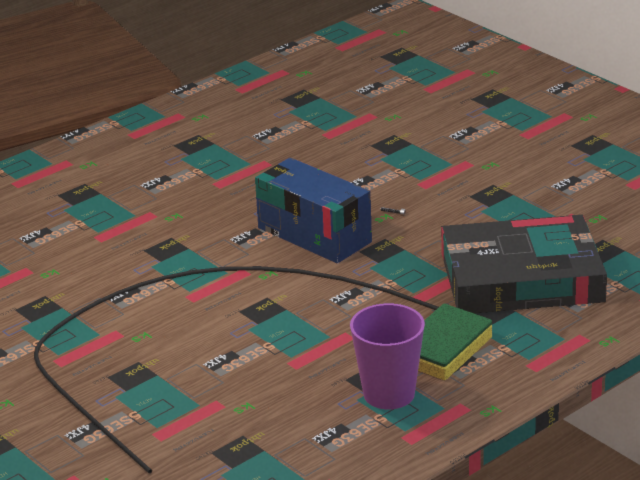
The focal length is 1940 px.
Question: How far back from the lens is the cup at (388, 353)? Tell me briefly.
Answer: It's 2.1 m away.

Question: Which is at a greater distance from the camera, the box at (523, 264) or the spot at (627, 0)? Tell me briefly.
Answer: That's the spot at (627, 0).

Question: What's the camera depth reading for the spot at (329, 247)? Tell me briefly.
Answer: Close to 2.4 m.

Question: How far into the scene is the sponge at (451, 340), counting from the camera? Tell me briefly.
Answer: Depth: 2.2 m.

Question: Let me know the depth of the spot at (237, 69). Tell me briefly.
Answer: Somewhere near 2.8 m.

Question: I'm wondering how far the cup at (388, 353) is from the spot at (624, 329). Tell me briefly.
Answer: That's roughly 0.3 m.

